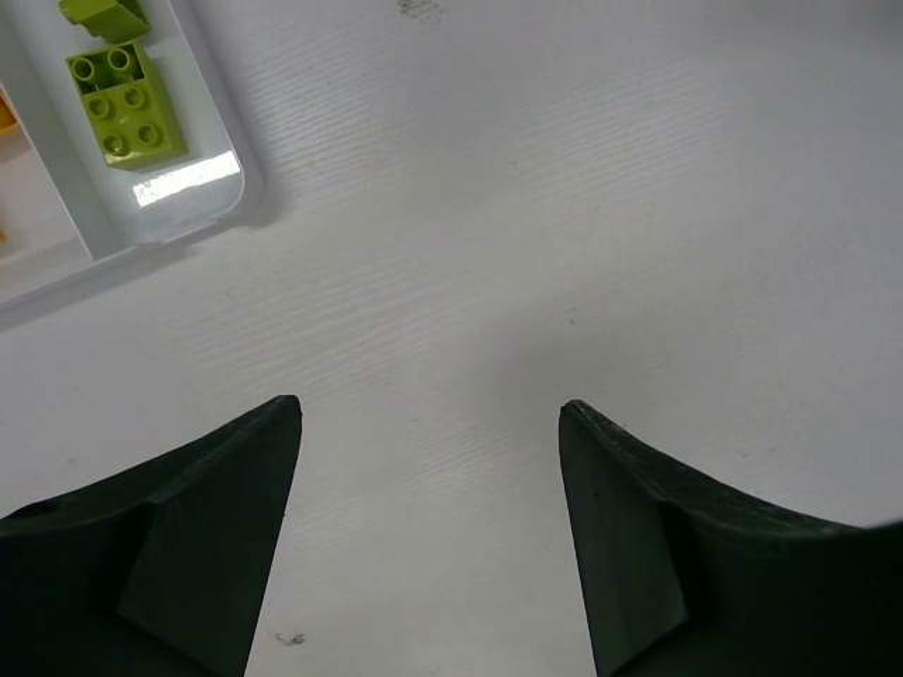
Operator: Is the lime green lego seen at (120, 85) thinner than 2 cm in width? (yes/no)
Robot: No.
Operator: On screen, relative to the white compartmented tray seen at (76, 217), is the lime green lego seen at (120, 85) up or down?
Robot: Up.
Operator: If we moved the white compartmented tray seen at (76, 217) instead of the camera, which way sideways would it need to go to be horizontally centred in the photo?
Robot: Right.
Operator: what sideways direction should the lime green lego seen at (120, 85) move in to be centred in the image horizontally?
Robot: Right.
